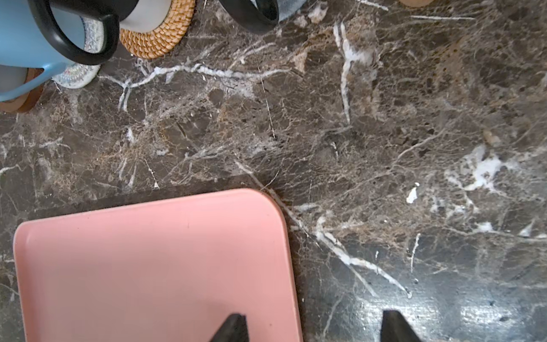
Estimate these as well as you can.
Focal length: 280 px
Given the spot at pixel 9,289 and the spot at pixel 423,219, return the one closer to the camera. The spot at pixel 423,219.
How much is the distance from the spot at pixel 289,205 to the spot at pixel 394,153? 9.3 centimetres.
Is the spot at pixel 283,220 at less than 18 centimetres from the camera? No.
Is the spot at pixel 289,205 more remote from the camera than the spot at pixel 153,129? No.
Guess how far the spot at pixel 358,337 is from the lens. 21.4 centimetres.
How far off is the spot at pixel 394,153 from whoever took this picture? 19.4 centimetres.
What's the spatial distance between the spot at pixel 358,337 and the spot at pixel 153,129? 26.0 centimetres.
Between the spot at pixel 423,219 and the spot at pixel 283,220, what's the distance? 10.4 centimetres.
